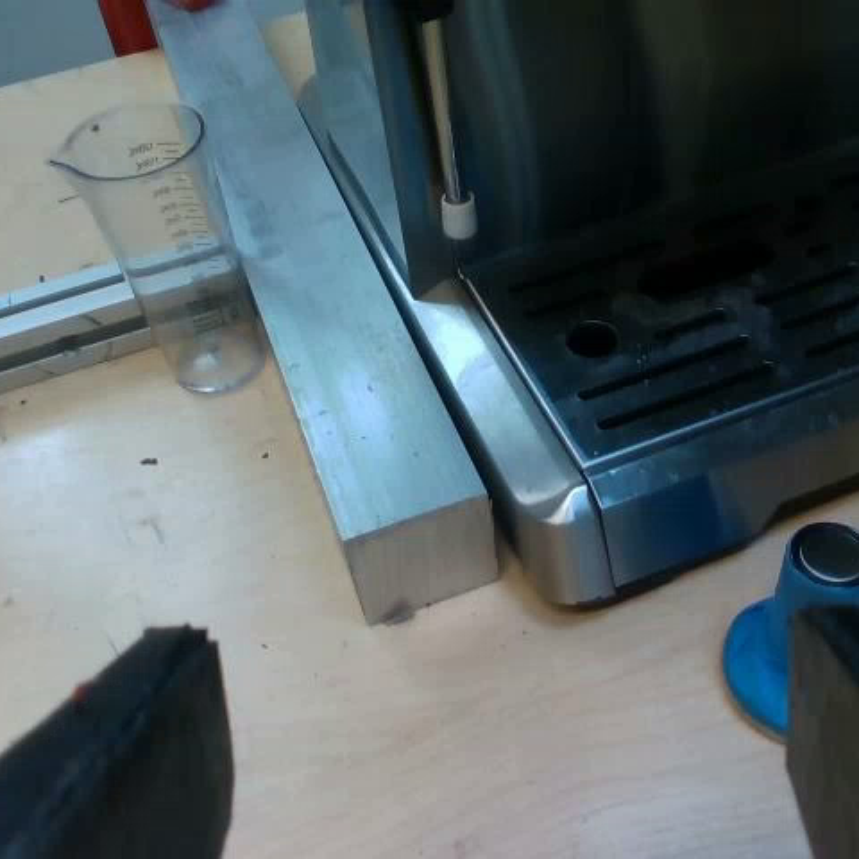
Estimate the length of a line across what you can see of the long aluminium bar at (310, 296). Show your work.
True size ≈ 5.0 cm
Edge pixels: (260, 315), (378, 272)
Size in pixels = √((378 − 260)² + (315 − 272)²) = 126 px
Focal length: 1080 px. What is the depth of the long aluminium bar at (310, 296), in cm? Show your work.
Distance = focal length × true size / size in pixels = 1080 × 5.0 / 126 = 42.9 cm
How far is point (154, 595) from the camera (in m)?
0.403
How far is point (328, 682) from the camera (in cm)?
37.2
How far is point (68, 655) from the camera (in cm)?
38.8
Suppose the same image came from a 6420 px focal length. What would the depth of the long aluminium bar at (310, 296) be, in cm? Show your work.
Distance = focal length × true size / size in pixels = 6420 × 5.0 / 126 = 254.8 cm
